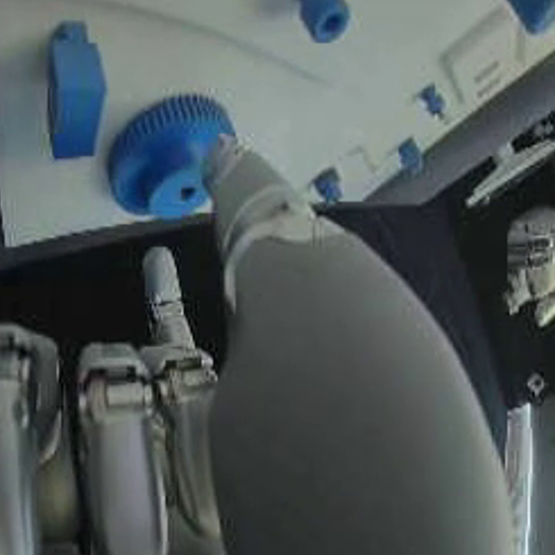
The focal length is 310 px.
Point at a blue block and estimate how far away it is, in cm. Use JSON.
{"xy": [78, 87], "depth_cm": 5.6}
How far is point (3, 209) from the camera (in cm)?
10.2
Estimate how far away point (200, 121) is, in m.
0.107
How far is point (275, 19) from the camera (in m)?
0.076
